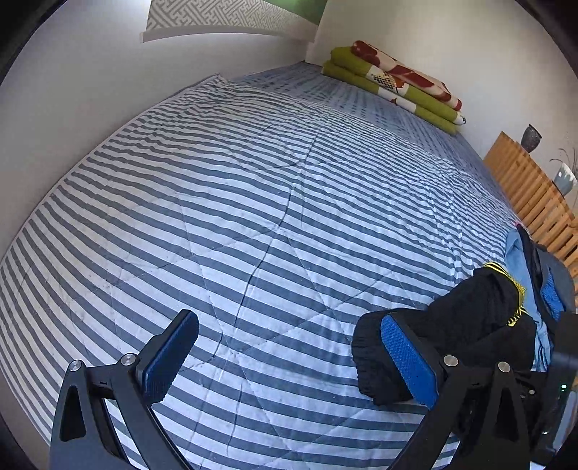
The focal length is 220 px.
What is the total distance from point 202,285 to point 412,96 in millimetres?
1507

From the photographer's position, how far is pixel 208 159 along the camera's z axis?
342 mm

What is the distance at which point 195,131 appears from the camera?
392mm

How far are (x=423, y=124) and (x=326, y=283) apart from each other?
48.42 inches

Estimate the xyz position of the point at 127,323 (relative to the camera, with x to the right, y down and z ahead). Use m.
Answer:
(-0.172, 0.081, 0.180)

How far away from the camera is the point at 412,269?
295 mm

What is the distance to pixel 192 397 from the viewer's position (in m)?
0.158

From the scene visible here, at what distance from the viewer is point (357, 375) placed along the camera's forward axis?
0.200 m

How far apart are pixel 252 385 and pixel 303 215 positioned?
225 millimetres

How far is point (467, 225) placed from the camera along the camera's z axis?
0.411 m

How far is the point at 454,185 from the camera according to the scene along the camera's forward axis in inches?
20.34

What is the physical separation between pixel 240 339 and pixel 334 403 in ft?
0.380

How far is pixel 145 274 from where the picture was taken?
215 mm

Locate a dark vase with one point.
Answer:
[531,137]

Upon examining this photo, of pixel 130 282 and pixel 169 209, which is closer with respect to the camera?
pixel 130 282

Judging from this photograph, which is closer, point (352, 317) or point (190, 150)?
point (352, 317)

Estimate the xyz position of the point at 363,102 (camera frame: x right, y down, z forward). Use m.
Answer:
(0.349, -0.673, 0.837)

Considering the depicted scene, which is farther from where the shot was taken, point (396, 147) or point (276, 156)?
point (396, 147)
